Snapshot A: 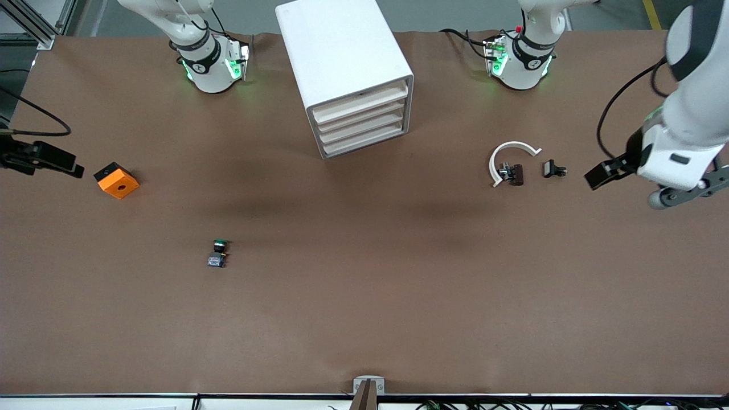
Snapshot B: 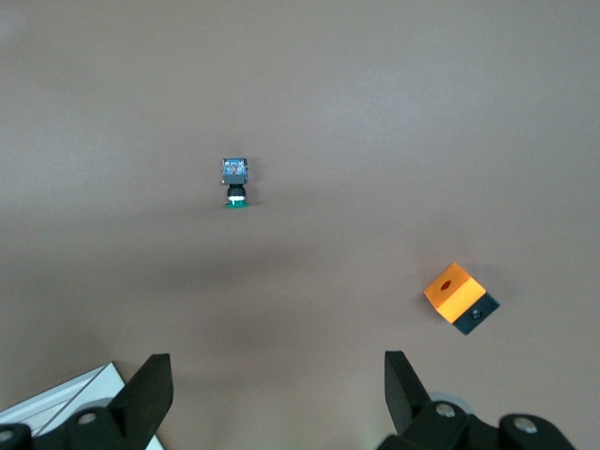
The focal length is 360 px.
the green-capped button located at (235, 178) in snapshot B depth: 0.57 m
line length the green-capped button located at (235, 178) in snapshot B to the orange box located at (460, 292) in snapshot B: 0.38 m
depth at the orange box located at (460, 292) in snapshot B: 0.54 m
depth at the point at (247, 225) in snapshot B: 0.61 m
